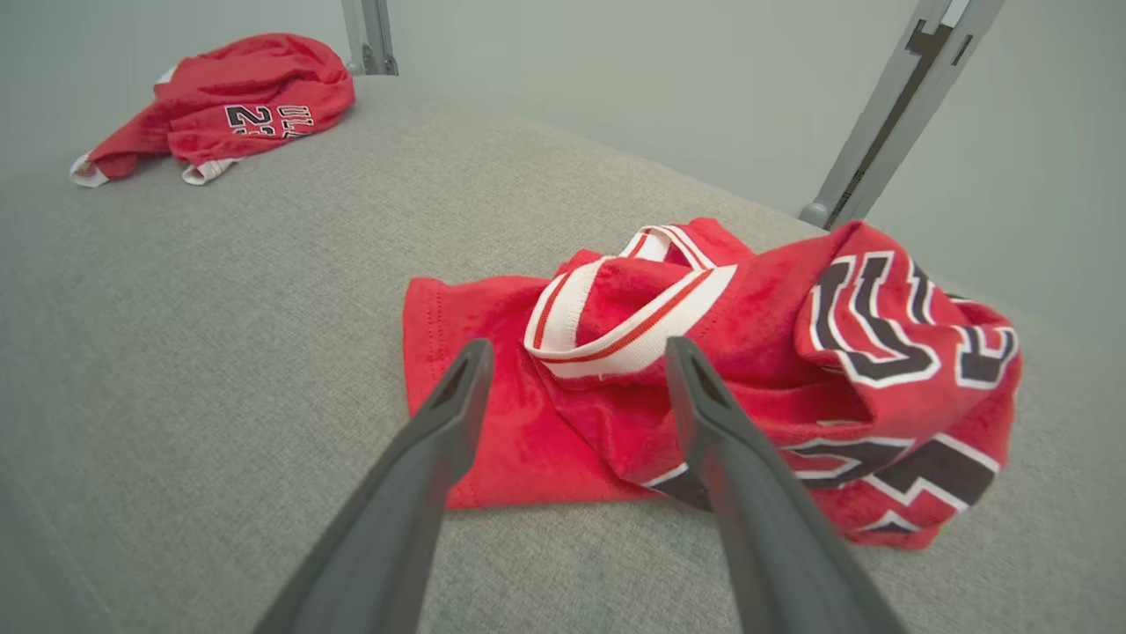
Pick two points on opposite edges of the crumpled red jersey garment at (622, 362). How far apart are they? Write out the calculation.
Actual size ≈ 22.0 cm
Edge pixels: (404, 343), (1014, 397)
Size in pixels = √((1014 - 404)² + (397 - 343)²) = 612 px
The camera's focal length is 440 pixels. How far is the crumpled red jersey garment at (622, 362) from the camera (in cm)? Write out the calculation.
Distance from the camera = focal length × actual size / size in pixels = 440 × 22.0 / 612 = 15.8 cm
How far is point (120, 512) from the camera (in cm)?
17.4
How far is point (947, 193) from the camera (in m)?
0.58
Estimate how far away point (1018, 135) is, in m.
0.51
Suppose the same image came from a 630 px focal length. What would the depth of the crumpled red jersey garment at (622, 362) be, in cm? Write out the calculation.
Distance from the camera = focal length × actual size / size in pixels = 630 × 22.0 / 612 = 22.6 cm
